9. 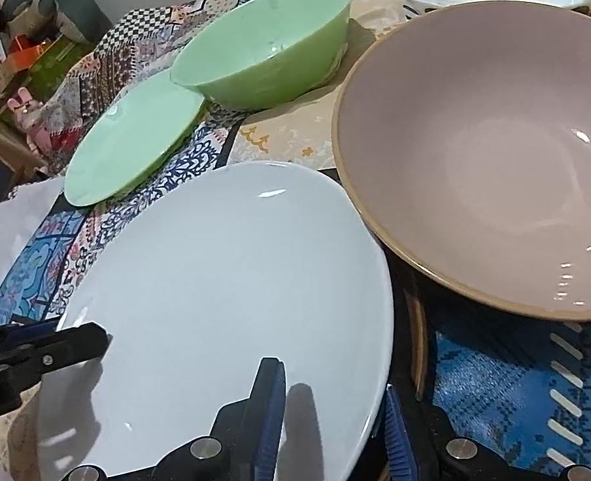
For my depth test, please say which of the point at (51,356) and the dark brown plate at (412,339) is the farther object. the point at (51,356)
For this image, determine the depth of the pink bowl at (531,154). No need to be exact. around 16 centimeters
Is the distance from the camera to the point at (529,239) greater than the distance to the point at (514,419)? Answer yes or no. yes
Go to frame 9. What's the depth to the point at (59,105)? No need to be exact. around 90 centimeters
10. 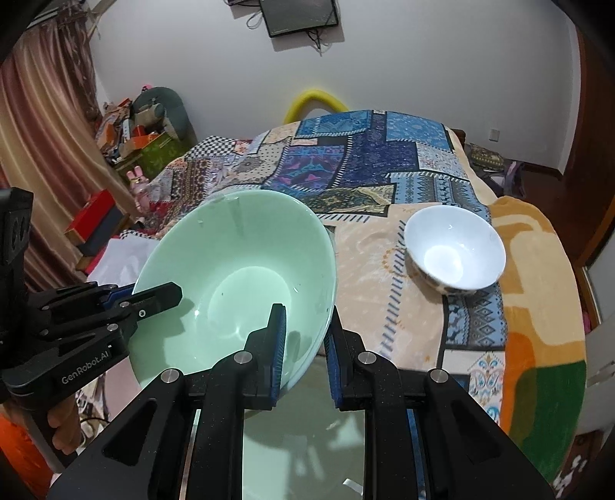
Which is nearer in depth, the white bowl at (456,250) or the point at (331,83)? the white bowl at (456,250)
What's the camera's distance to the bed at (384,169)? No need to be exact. around 50 centimeters
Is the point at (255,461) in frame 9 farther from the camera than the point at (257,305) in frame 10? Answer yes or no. no
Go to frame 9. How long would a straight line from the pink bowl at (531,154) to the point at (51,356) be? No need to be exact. around 25 centimeters
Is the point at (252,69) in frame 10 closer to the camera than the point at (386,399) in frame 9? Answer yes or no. no
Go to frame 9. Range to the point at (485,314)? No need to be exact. around 13 centimeters
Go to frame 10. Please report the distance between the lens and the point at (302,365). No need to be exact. around 9 centimeters
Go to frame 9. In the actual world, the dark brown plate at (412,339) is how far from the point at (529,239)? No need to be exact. around 7 centimeters
